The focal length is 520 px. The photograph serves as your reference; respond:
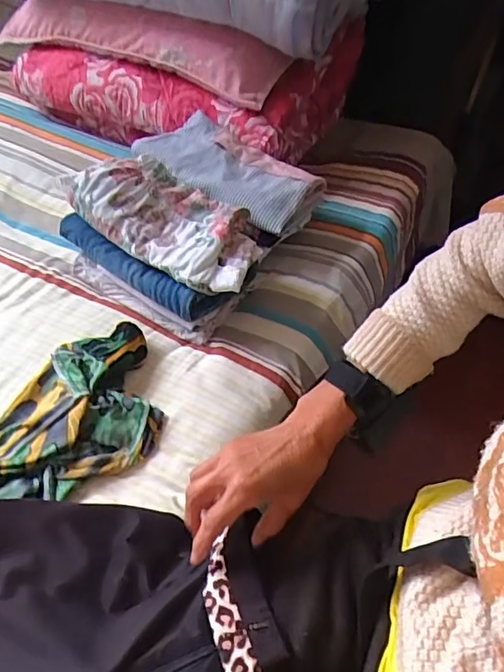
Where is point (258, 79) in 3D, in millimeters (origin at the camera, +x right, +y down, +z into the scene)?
(11, -420, 848)

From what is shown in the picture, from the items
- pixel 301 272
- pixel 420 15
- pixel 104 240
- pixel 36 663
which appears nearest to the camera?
pixel 36 663

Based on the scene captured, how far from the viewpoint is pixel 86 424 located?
0.596m

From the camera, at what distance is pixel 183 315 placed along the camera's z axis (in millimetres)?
685

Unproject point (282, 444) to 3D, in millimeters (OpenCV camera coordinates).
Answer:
(26, 94, 447)

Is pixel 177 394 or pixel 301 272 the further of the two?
pixel 301 272

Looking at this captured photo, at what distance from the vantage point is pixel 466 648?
328 millimetres

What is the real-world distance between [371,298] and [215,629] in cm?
55.2

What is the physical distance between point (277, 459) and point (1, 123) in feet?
2.952

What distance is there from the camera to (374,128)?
1.071 m

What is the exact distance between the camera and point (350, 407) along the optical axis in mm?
448

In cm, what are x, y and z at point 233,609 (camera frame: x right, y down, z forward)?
(-1.5, 22.1, 41.7)

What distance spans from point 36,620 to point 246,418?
0.297 metres

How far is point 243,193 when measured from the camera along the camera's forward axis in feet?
2.485

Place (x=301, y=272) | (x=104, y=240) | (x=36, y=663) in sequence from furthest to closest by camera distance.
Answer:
(x=301, y=272), (x=104, y=240), (x=36, y=663)

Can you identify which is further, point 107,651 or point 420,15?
point 420,15

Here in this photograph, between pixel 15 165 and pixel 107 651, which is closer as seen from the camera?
pixel 107 651

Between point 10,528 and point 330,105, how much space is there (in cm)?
95.8

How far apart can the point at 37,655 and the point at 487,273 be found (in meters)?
0.466

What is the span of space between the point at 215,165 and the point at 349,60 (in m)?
0.426

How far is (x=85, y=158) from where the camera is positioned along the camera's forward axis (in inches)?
36.80

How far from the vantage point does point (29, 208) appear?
878mm

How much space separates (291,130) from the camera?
923mm
